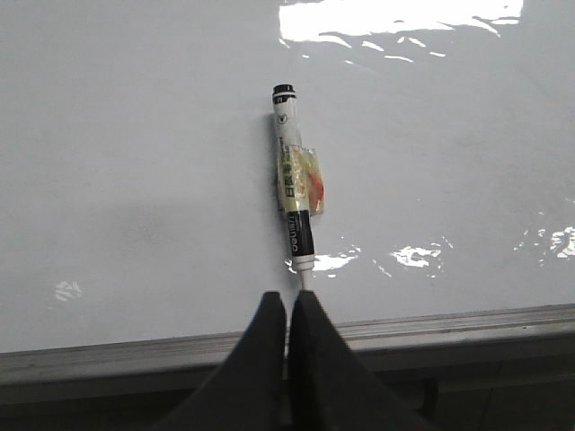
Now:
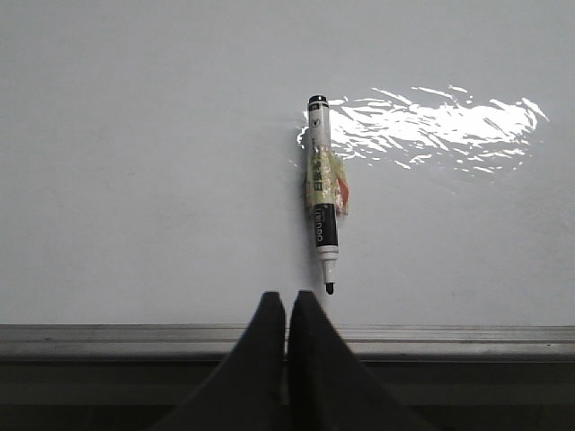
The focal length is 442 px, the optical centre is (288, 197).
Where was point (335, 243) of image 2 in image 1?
[311, 252]
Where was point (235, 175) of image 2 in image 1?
[201, 177]
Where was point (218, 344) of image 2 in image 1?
[201, 356]
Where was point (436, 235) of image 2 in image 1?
[415, 225]
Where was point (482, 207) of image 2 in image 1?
[464, 190]
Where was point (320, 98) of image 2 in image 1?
[285, 88]
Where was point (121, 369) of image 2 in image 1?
[110, 386]
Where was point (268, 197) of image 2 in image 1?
[238, 198]
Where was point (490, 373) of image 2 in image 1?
[466, 355]
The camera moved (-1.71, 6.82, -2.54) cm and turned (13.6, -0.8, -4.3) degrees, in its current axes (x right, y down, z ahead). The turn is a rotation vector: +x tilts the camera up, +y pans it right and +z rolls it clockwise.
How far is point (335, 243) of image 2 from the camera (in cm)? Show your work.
Match in image 1: (311, 252)
Lens distortion: small
With the camera's turn undone = (311, 252) rotated by (-13.6, 0.8, 4.3) degrees = (310, 366)
Parallax in y = 366 - 243 = 123 px
Pixels from centre = 366 - 197 = 169 px
Depth = (focal length × move down - pixels from centre × move ahead) / parallax = (442 × 6.82 - 169 × (-2.54)) / 123 = (3014.44 - (-429.26)) / 123 = 3443.7 / 123 = 28.0 cm
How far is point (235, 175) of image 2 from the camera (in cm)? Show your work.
Match in image 1: (201, 177)
Lens distortion: small
With the camera's turn undone = (201, 177) rotated by (-13.6, 0.8, 4.3) degrees = (204, 276)
Parallax in y = 276 - 175 = 101 px
Pixels from centre = 276 - 197 = 79 px
Depth = (focal length × move down - pixels from centre × move ahead) / parallax = (442 × 6.82 - 79 × (-2.54)) / 101 = (3014.44 - (-200.66)) / 101 = 3215.1 / 101 = 31.8 cm
